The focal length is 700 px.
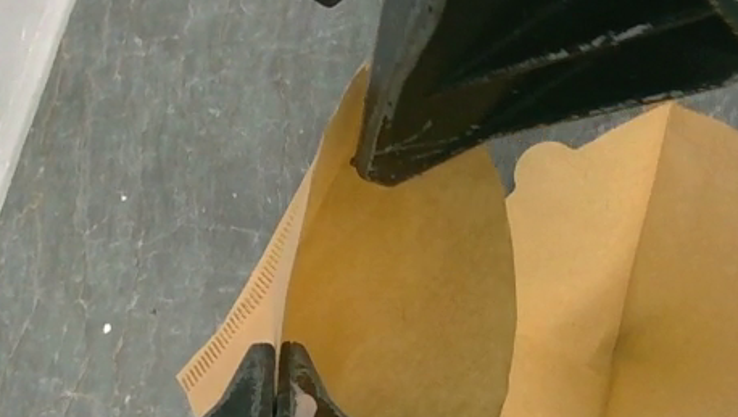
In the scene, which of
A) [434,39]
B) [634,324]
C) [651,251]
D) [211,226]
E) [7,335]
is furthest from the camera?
[7,335]

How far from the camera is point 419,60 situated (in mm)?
120

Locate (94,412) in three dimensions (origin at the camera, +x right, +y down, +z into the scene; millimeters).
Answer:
(-196, 146, 469)

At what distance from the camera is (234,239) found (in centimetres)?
46.7

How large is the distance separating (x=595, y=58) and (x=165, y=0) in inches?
18.68

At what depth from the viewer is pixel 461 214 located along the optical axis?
0.174m

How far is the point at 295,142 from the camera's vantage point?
0.471 meters

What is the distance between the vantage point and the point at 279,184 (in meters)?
0.466

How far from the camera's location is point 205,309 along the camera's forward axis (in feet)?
1.511

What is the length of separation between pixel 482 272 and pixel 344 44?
33.0cm

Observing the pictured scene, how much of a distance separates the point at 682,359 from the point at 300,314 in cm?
14.7

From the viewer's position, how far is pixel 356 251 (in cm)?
16.3

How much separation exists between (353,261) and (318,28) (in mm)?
354

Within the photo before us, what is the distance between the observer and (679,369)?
0.235m

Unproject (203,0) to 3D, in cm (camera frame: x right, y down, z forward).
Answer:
(-12.6, -15.6, 53.0)

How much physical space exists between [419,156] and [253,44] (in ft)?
1.240

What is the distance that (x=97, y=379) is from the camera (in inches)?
18.70

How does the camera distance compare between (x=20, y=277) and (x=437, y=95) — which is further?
(x=20, y=277)

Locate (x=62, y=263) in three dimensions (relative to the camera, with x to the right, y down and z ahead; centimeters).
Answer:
(-23.7, 4.2, 51.3)

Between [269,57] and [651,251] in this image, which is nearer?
[651,251]

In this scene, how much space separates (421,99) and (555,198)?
106 mm

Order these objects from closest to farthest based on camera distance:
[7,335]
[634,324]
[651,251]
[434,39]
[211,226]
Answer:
[434,39] < [651,251] < [634,324] < [211,226] < [7,335]

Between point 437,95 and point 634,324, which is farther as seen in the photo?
point 634,324
